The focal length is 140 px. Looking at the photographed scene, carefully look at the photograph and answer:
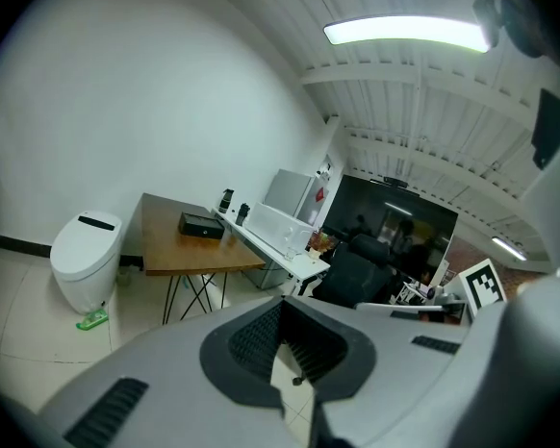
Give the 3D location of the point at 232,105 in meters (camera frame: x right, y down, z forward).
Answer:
(-0.450, -1.131, 1.119)

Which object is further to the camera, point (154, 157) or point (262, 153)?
point (262, 153)

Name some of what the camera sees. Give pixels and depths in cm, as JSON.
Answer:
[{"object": "box", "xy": [201, 227], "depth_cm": 74.1}]

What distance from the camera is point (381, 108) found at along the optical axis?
1.444m

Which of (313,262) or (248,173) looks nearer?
(313,262)

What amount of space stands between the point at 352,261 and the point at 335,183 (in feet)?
6.964

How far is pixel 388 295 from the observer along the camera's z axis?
56.44 inches

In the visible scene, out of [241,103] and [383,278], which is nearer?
[383,278]

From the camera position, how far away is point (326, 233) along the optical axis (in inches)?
61.07

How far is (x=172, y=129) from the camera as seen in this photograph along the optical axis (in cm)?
88.5

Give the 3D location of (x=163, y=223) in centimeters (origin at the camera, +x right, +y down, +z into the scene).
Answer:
(-63.9, -0.3, 67.0)

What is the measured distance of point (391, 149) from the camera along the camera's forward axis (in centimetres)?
203.3

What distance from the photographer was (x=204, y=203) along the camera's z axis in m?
1.376

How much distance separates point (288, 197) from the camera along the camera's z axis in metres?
1.644

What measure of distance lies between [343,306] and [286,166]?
1803 mm

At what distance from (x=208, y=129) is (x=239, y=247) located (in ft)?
3.566

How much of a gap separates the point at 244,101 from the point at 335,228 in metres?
1.610

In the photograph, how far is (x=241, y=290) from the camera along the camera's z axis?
1555 mm
